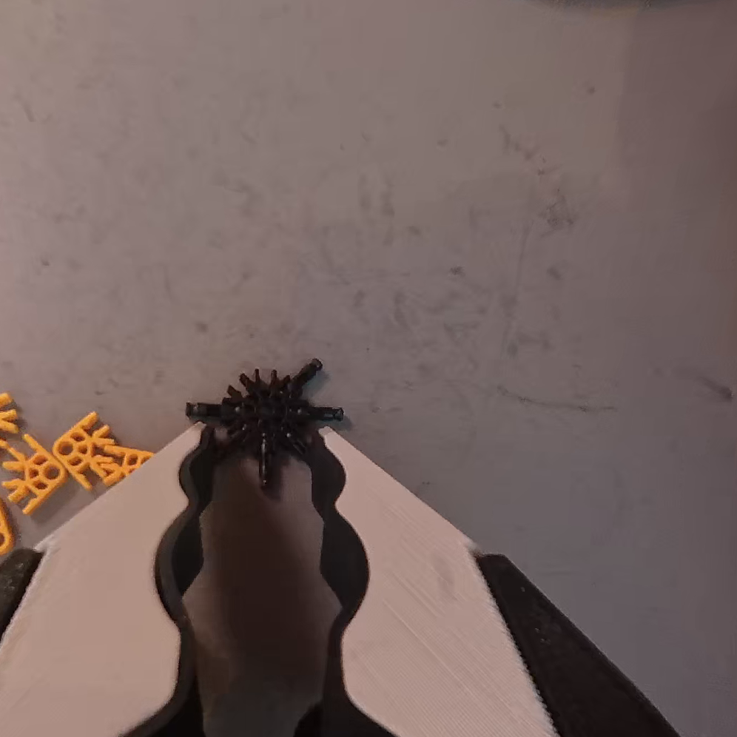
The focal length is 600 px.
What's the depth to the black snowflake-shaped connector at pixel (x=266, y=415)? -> 15.2 centimetres
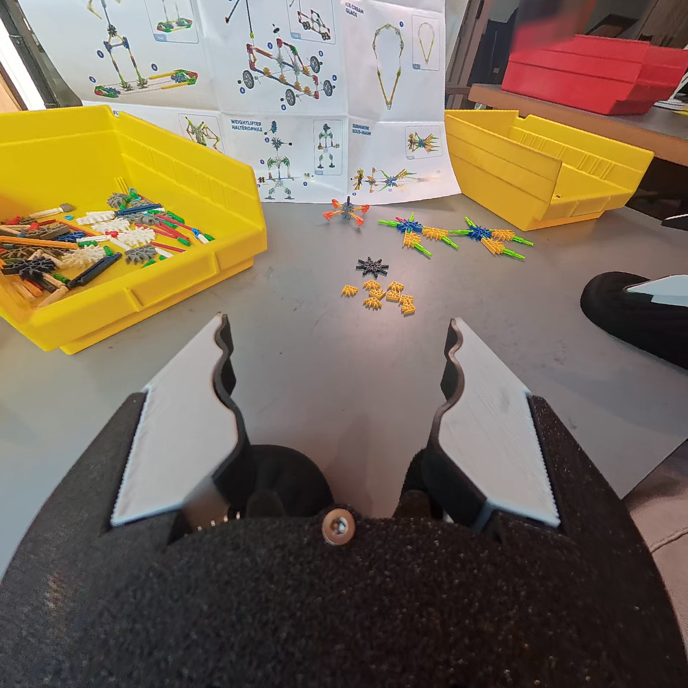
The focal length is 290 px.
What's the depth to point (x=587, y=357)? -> 28.2 centimetres
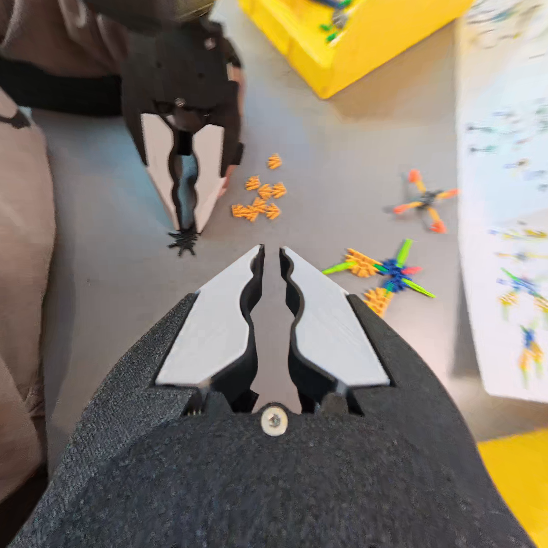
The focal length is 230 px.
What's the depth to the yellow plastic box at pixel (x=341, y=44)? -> 22.1 centimetres
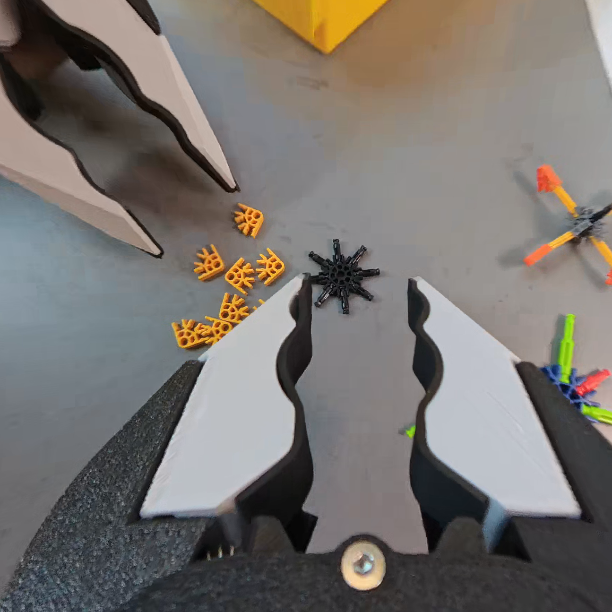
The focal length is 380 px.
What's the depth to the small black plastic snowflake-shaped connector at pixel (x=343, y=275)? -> 20.1 centimetres
